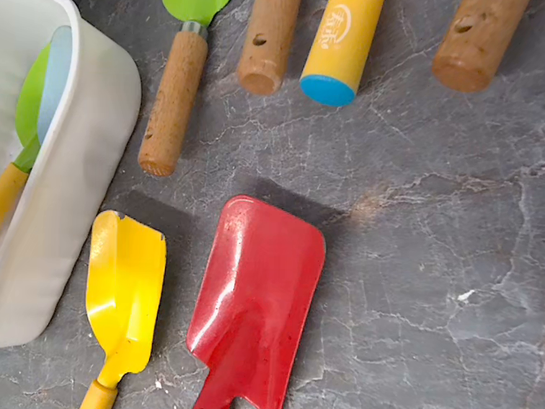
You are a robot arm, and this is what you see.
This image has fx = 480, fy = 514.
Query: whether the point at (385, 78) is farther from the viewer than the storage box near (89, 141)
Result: No
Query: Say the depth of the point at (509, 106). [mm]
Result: It's about 210 mm away.
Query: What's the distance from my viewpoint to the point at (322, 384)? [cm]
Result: Estimated at 22.9 cm.
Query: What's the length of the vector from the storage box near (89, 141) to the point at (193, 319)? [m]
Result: About 0.122 m apart.
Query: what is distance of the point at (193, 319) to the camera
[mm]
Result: Approximately 267 mm.
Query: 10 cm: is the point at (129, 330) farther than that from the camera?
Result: Yes
